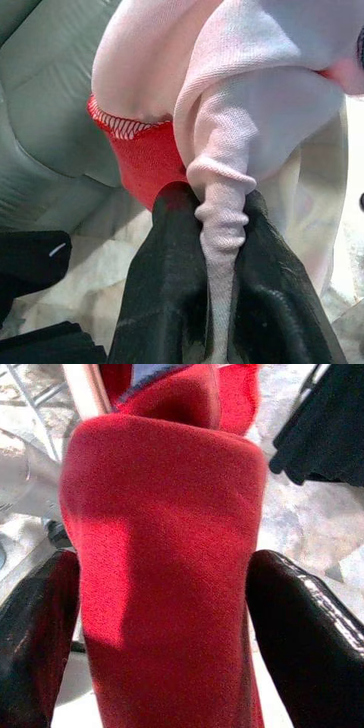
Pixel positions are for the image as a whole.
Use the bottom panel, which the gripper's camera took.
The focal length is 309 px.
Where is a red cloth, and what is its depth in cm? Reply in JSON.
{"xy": [164, 537], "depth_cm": 7.5}
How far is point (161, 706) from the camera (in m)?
0.071
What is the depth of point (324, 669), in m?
0.063
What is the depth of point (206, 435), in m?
0.080
